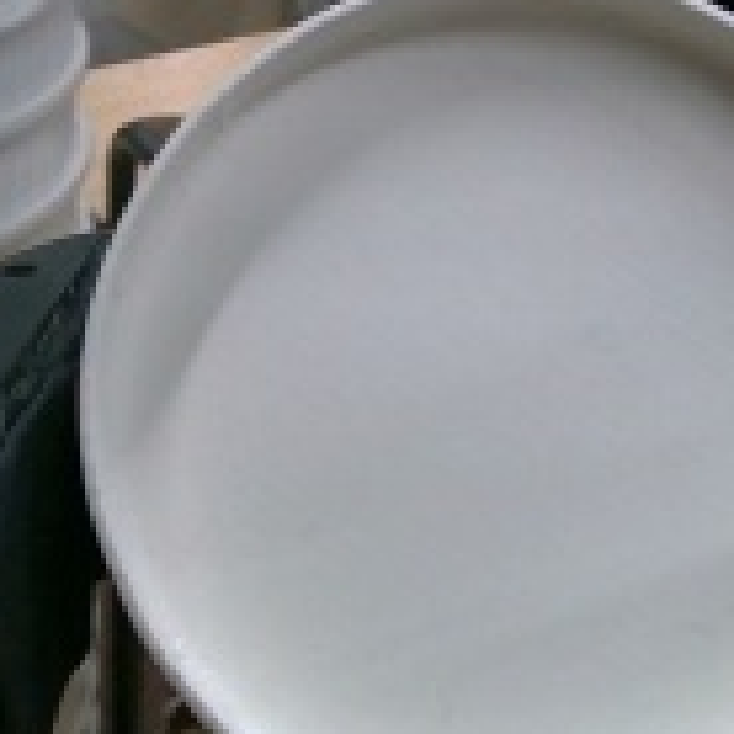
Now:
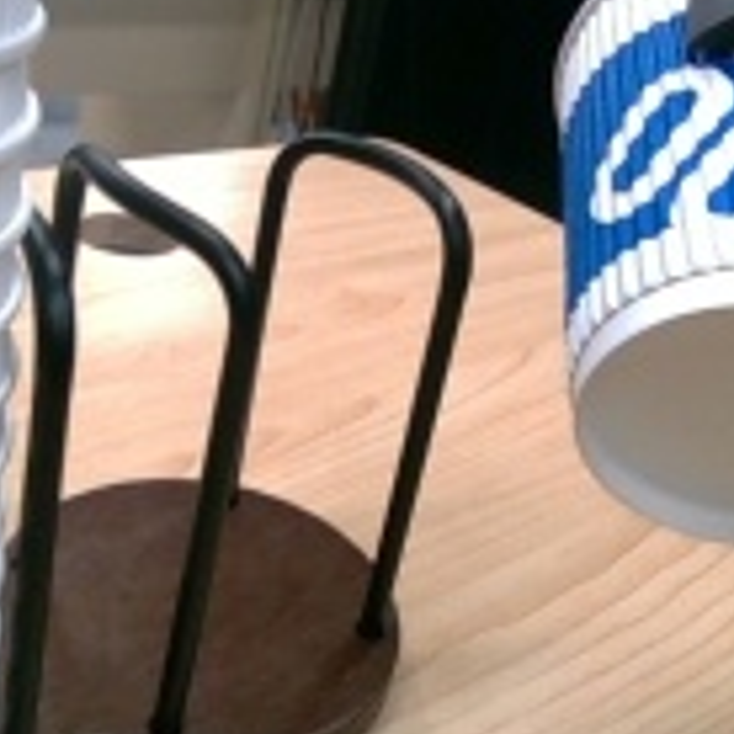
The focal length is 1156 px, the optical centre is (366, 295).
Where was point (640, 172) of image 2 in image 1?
moved
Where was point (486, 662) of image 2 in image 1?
hidden
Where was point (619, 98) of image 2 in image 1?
moved
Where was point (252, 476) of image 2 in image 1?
hidden
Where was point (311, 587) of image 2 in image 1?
hidden
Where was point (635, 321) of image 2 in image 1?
moved
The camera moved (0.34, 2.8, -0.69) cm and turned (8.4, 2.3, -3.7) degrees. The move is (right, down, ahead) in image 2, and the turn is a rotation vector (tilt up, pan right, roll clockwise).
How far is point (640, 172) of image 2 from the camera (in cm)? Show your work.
Match in image 1: it moved, so can't triangulate
Depth by eye ≈ 17.9 cm
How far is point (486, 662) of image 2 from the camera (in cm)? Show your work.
Match in image 1: hidden, so can't triangulate
Depth by eye ≈ 31.7 cm
